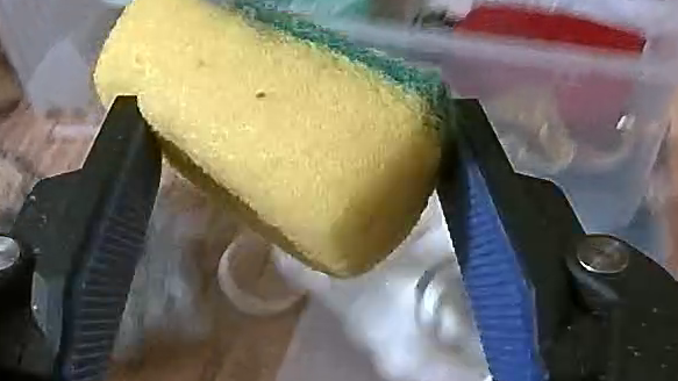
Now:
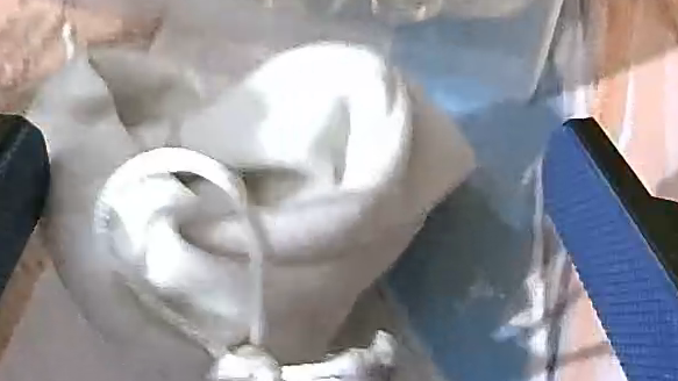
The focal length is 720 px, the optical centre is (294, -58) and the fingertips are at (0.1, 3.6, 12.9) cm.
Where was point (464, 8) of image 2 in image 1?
[583, 164]
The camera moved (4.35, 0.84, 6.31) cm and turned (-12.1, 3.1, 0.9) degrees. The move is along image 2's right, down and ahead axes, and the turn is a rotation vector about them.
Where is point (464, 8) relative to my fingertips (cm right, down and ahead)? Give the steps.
Same point in image 1: (583, 164)
Lens distortion: too large to triangulate
Estimated depth ≈ 15.4 cm
Right of the camera = (x − centre x) × depth ÷ focal length = (464 − 294) × 15.4 ÷ 720 = 3.6 cm
Down from the camera = (y − centre y) × depth ÷ focal length = (8 − (-58)) × 15.4 ÷ 720 = 1.4 cm
From the fingertips = (right, down, depth) − fingertips = (3.6, 1.4, 15.4) − (0.1, 3.6, 12.9) = (3.5, -2.2, 2.5) cm
Between the fingers? no
